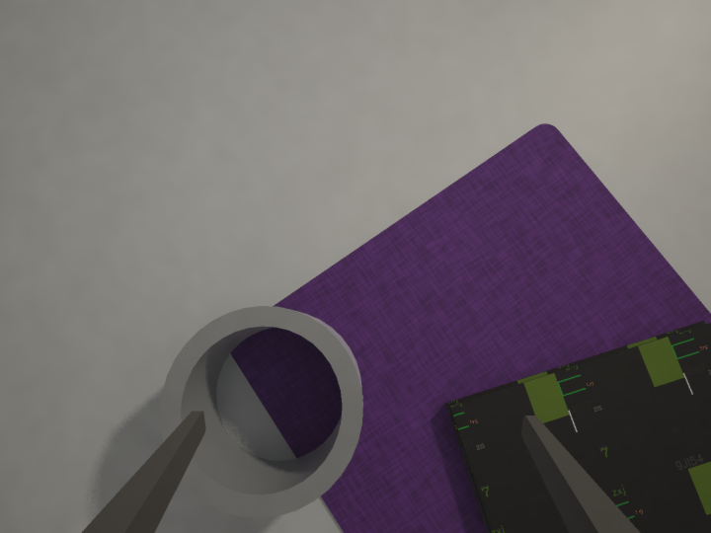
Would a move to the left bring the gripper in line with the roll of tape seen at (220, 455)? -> yep
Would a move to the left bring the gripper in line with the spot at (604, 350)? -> nope
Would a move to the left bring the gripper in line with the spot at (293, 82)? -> yep
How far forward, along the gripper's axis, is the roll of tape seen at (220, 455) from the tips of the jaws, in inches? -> Around 3 in forward.
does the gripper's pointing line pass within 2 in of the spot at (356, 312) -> yep
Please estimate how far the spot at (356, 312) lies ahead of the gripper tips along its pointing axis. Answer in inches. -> 5 in from the fingertips.
